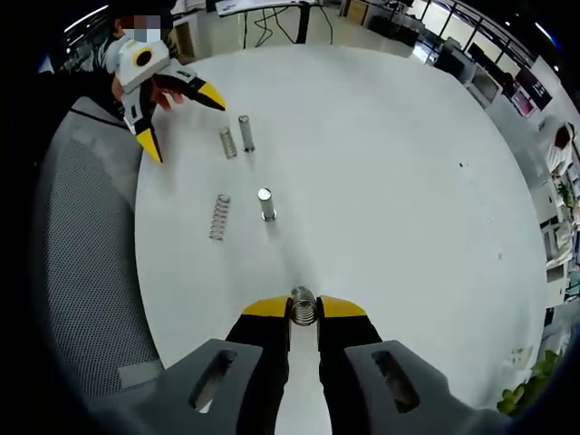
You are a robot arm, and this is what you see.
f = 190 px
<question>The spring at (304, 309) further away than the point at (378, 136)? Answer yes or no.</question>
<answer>no</answer>
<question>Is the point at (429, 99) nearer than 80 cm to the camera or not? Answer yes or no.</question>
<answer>yes</answer>
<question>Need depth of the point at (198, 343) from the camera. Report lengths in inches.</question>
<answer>The distance between the lens and the point at (198, 343) is 6.3 in.</answer>
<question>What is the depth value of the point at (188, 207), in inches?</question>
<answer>Looking through the camera, the point at (188, 207) is about 8.5 in away.</answer>
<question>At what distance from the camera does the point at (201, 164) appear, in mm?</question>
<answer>The point at (201, 164) lies at roughly 238 mm from the camera.</answer>
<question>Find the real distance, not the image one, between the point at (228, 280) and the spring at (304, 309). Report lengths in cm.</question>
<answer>Measured in 3D, the distance from the point at (228, 280) to the spring at (304, 309) is 11.2 cm.</answer>
